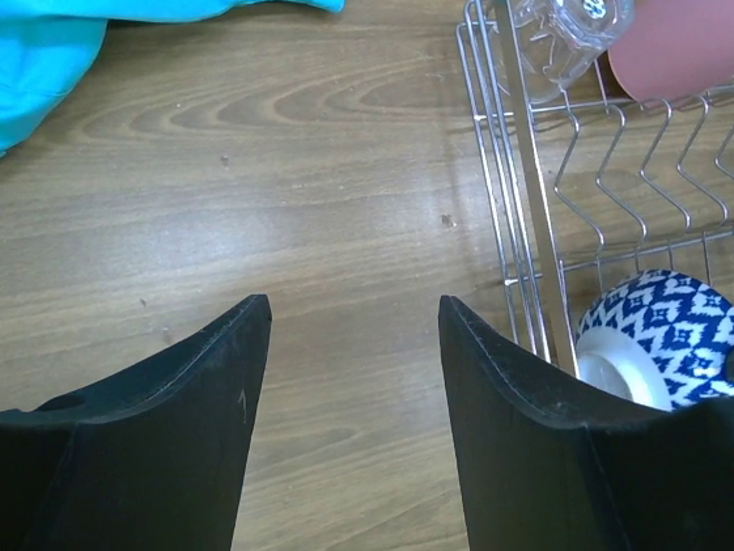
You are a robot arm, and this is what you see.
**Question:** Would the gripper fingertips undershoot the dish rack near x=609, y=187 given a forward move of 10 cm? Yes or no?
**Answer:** yes

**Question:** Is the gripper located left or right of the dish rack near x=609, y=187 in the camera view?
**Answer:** left

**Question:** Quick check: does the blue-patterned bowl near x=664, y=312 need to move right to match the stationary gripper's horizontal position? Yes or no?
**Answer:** no

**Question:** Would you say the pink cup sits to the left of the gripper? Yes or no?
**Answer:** no

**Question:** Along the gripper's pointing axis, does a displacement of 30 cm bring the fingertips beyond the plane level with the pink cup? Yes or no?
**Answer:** yes

